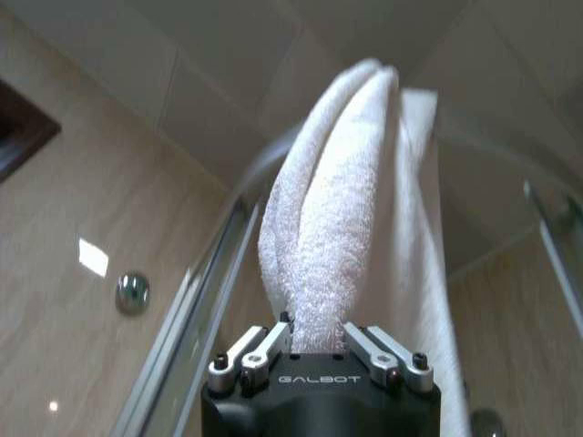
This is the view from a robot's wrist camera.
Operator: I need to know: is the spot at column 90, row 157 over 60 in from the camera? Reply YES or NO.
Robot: NO.
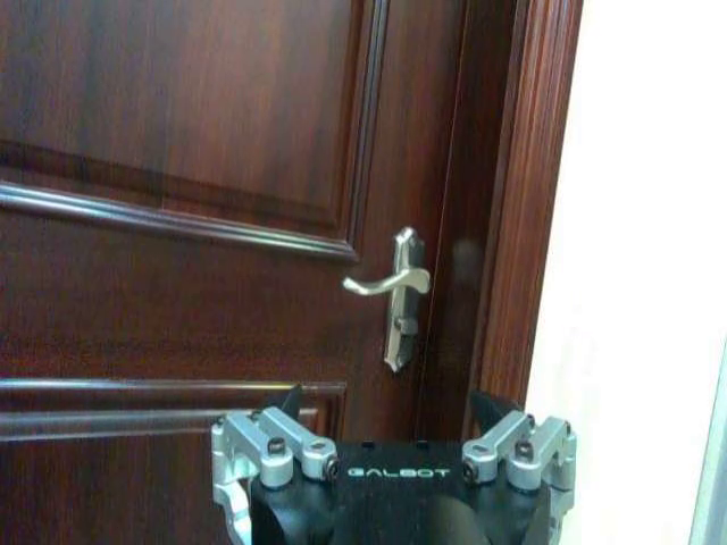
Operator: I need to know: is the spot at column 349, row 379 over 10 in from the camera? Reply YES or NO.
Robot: YES.
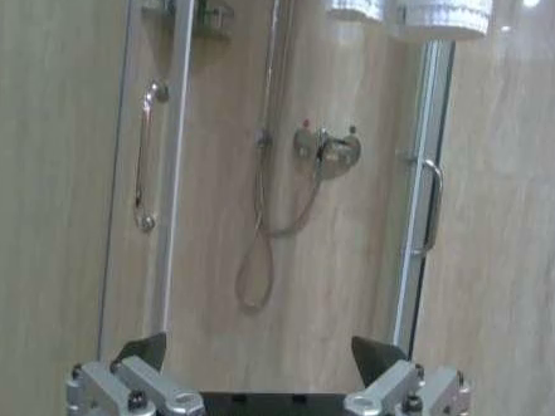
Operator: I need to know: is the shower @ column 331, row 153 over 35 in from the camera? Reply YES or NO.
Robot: YES.
